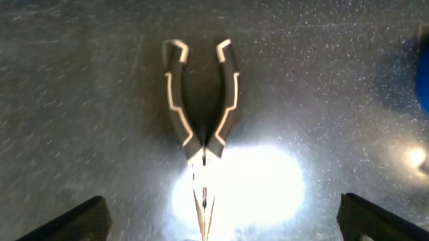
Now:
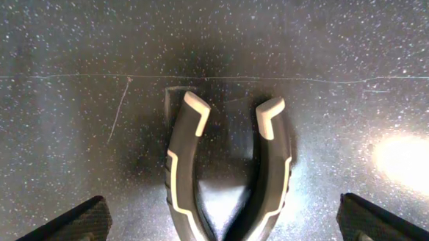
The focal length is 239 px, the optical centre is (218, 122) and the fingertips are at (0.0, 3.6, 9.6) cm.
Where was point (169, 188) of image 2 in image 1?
[167, 95]
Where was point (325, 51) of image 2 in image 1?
[254, 14]
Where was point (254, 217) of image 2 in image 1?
[220, 113]
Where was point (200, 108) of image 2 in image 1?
[181, 45]
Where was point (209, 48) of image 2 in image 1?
[186, 16]
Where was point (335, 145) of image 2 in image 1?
[270, 71]
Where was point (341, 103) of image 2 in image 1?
[270, 44]
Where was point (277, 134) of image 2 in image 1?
[226, 57]
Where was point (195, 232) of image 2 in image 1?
[184, 122]
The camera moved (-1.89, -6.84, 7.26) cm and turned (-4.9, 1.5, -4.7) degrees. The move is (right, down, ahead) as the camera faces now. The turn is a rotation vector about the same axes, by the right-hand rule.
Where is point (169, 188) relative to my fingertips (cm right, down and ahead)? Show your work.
Same point in image 1: (167, 95)
Lens distortion: small
With the camera's turn undone = (167, 95) rotated by (4.9, -1.5, 4.7) degrees = (163, 69)
Disparity in y = 69 − 188 = -119 px
Pixels from centre = 69 − 122 = -53 px
Depth = (focal length × move down − pixels from centre × move ahead) / disparity = (239 × (-6.84) − (-53) × 7.26) / (-119) = (-1634.76 − (-384.78)) / (-119) = -1249.98 / (-119) = 10.5 cm
Right of the camera = (x − centre x) × depth / focal length = (169 − 218) × 10.5 / 239 = -2.2 cm
Down from the camera = (y − centre y) × depth / focal length = (188 − 122) × 10.5 / 239 = 2.9 cm
From the fingertips = (right, down, depth) − fingertips = (-2.2, 2.9, 10.5) − (0.0, 3.6, 9.6) = (-2.2, -0.7, 0.9) cm
Between the fingers? maybe
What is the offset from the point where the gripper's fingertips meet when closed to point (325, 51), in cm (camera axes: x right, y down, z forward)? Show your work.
Same point in image 1: (254, 14)
Lens distortion: small
With the camera's turn undone = (254, 14) rotated by (4.9, -1.5, 4.7) degrees = (259, -8)
Disparity in x = 259 − 325 = -66 px
Pixels from centre = 259 − 218 = 41 px
Depth = (focal length × move right − pixels from centre × move ahead) / disparity = (239 × (-1.89) − 41 × 7.26) / (-66) = (-451.71 − 297.66) / (-66) = -749.37 / (-66) = 11.4 cm
Right of the camera = (x − centre x) × depth / focal length = (325 − 218) × 11.4 / 239 = 5.1 cm
Down from the camera = (y − centre y) × depth / focal length = (51 − 122) × 11.4 / 239 = -3.4 cm
From the fingertips = (right, down, depth) − fingertips = (5.1, -3.4, 11.4) − (0.0, 3.6, 9.6) = (5.1, -7.0, 1.8) cm
Between the fingers? no
